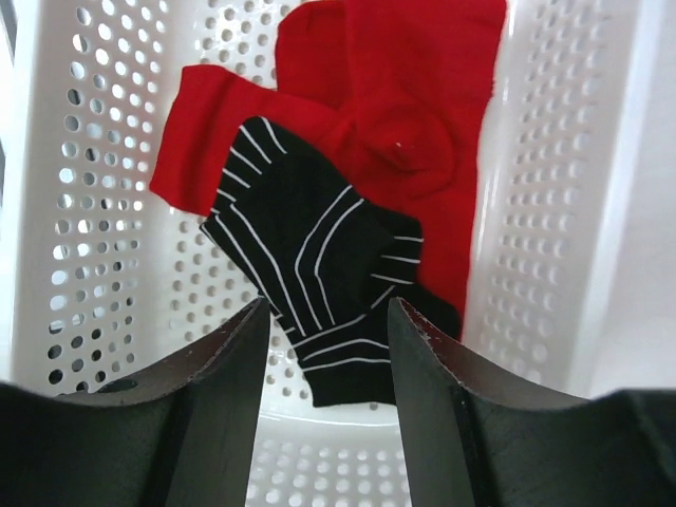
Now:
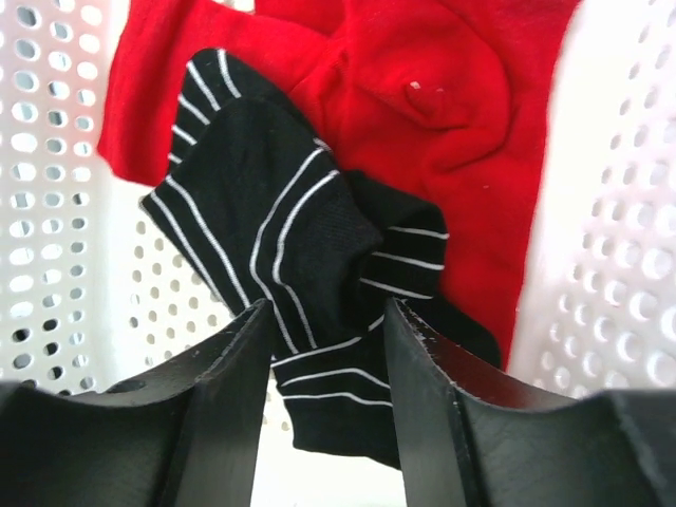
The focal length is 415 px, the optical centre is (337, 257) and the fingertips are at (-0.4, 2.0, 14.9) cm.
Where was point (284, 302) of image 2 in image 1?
[314, 292]
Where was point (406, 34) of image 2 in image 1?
[392, 113]
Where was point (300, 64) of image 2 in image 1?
[319, 129]
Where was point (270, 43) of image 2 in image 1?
[294, 113]
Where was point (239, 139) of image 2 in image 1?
[288, 180]
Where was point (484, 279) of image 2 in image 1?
[444, 268]
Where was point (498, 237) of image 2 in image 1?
[451, 240]
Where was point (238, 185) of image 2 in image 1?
[286, 210]
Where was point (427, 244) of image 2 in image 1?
[411, 246]
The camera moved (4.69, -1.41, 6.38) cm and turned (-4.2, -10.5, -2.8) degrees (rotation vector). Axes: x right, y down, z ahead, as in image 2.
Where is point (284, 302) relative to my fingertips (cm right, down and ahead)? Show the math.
Match in image 1: (314, 292)
Lens distortion: small
With the camera's turn undone = (314, 292) rotated by (4.2, 10.5, 2.8) degrees = (389, 262)
Parallax in x = 389 - 284 = 105 px
Pixels from centre = 389 - 337 = 52 px
Depth = (focal length × move right - pixels from centre × move ahead) / parallax = (415 × 4.69 - 52 × 6.38) / 105 = (1946.35 - 331.76) / 105 = 1614.59 / 105 = 15.4 cm
Right of the camera = (x - centre x) × depth / focal length = (284 - 337) × 15.4 / 415 = -2.0 cm
Down from the camera = (y - centre y) × depth / focal length = (302 - 257) × 15.4 / 415 = 1.7 cm
Offset = (right, down, depth) - fingertips = (-2.0, 1.7, 15.4) - (-0.4, 2.0, 14.9) = (-1.6, -0.3, 0.5) cm
Between the fingers? maybe
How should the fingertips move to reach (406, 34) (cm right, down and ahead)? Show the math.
Match in image 1: (392, 113)
Lens distortion: small
With the camera's turn undone = (392, 113) rotated by (4.2, 10.5, 2.8) degrees = (484, 76)
Parallax in x = 484 - 406 = 78 px
Pixels from centre = 484 - 337 = 147 px
Depth = (focal length × move right - pixels from centre × move ahead) / parallax = (415 × 4.69 - 147 × 6.38) / 78 = (1946.35 - 937.86) / 78 = 1008.49 / 78 = 12.9 cm
Right of the camera = (x - centre x) × depth / focal length = (406 - 337) × 12.9 / 415 = 2.1 cm
Down from the camera = (y - centre y) × depth / focal length = (34 - 257) × 12.9 / 415 = -6.9 cm
Offset = (right, down, depth) - fingertips = (2.1, -6.9, 12.9) - (-0.4, 2.0, 14.9) = (2.5, -8.9, -2.0) cm
Between the fingers? no
